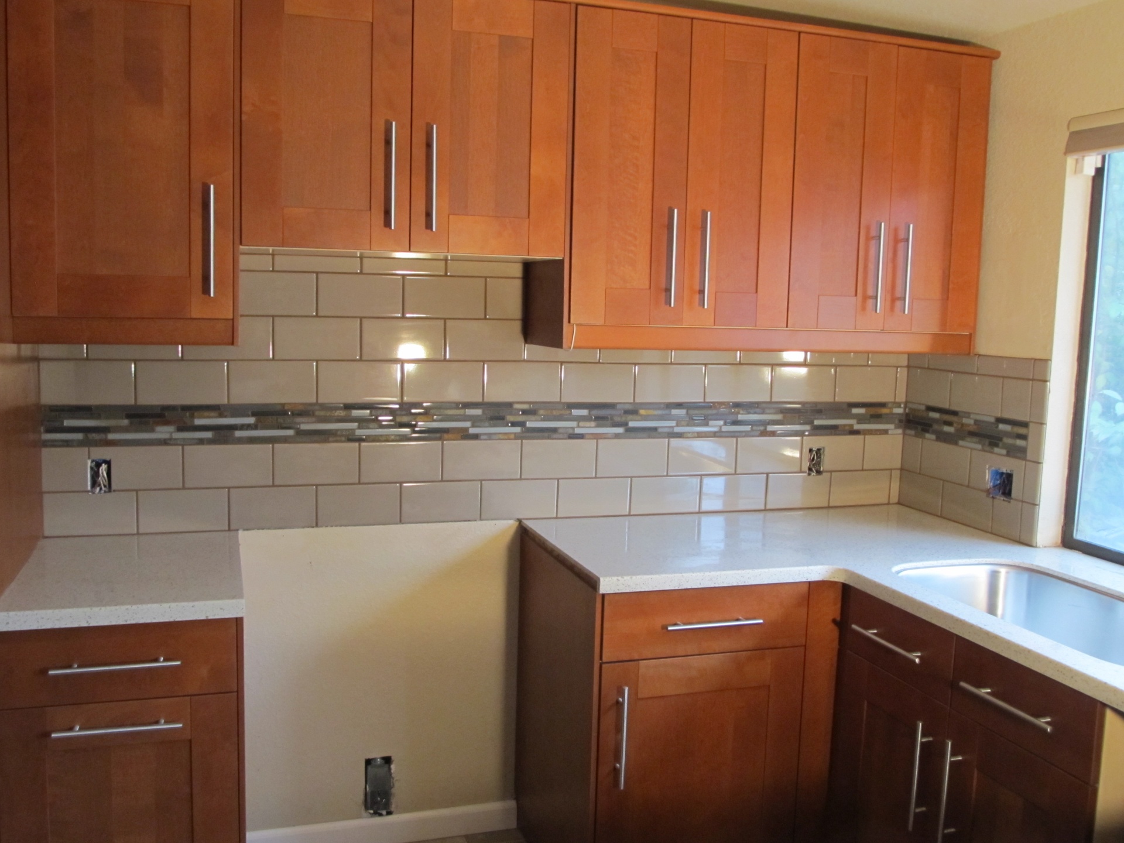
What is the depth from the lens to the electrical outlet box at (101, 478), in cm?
237.1
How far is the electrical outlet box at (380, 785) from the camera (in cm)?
264.8
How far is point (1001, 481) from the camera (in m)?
2.623
